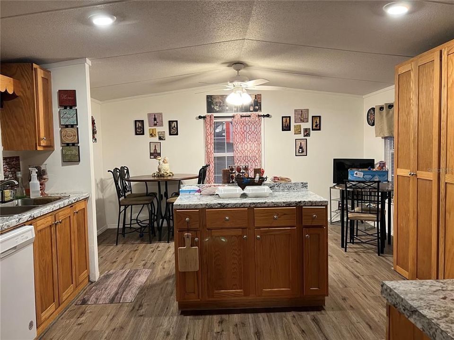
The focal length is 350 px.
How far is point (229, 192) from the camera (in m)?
3.141
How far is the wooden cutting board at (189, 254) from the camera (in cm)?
283.4
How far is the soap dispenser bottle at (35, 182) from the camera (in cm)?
332.2
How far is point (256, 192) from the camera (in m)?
3.162
